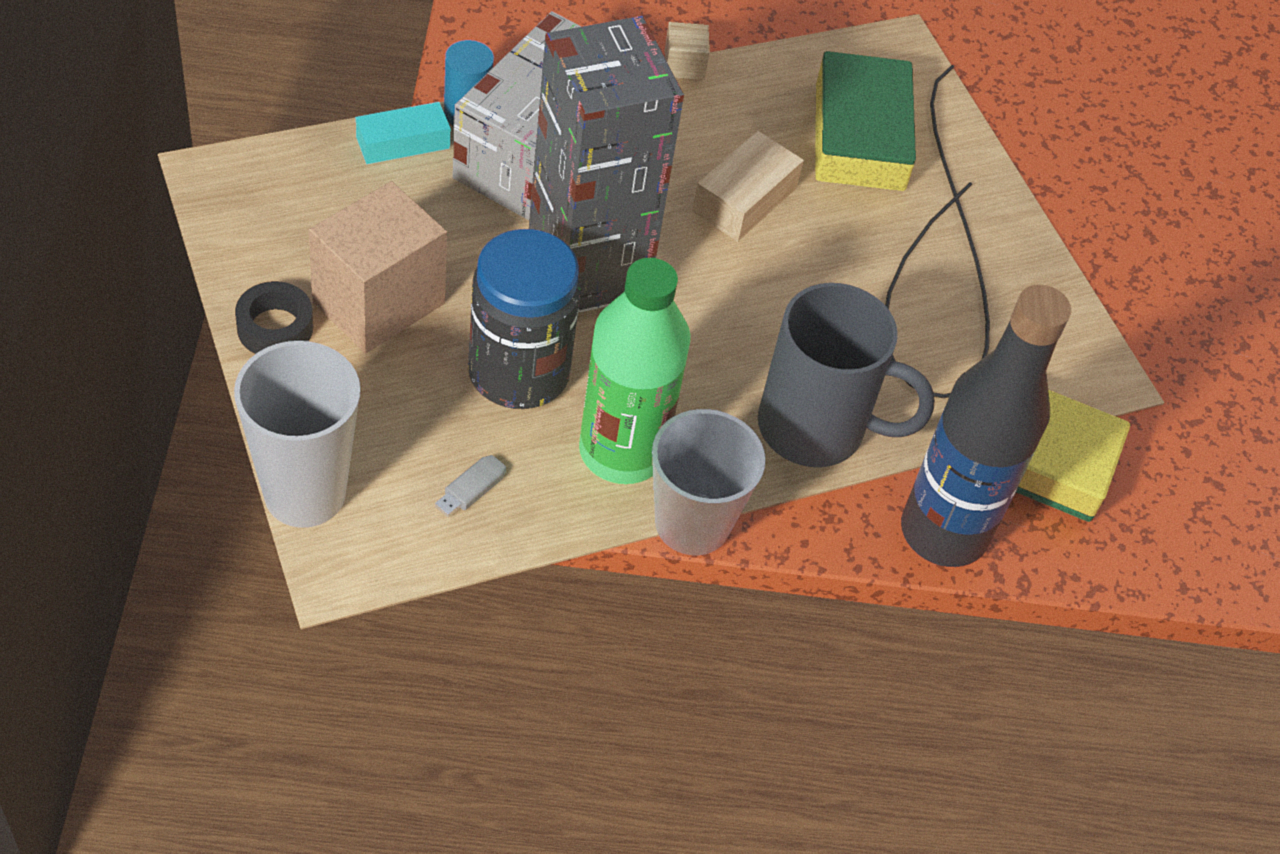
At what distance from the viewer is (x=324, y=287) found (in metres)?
1.244

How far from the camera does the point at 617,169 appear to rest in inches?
46.59

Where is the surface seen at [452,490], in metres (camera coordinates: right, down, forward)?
(-0.119, 0.040, 1.186)

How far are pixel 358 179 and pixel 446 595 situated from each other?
735mm

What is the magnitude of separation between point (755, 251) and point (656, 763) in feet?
2.391

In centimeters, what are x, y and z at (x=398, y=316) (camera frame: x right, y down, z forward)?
(-16.2, -7.4, 125.1)

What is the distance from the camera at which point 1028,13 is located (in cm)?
152.8

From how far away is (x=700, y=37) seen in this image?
1.422 meters

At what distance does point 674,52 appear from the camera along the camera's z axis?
4.641 ft

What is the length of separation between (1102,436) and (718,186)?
0.322 meters

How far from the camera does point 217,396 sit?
210.3cm

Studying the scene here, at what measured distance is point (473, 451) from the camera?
1.217m

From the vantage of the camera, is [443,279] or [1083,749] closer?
[443,279]

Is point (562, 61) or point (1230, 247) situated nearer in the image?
point (562, 61)

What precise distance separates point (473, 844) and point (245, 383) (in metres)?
0.847

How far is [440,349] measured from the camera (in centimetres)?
126.2

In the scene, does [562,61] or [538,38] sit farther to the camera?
[538,38]

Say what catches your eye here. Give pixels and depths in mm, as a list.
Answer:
- mug [825, 398]: 1176 mm
